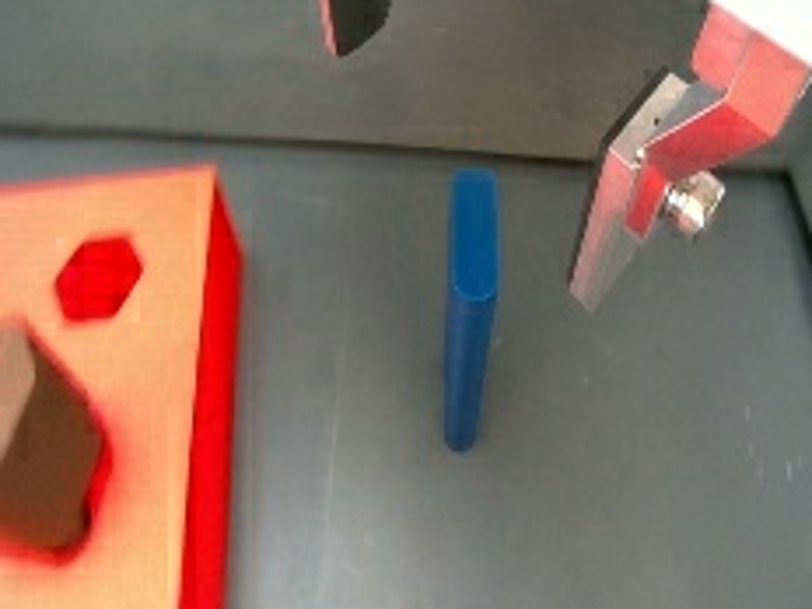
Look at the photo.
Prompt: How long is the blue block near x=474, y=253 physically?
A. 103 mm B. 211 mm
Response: A. 103 mm

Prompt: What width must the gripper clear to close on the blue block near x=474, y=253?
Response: 13 mm.

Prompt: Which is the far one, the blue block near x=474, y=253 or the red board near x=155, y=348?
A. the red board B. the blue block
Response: A. the red board

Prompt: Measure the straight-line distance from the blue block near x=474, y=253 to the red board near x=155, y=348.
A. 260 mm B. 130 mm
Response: B. 130 mm

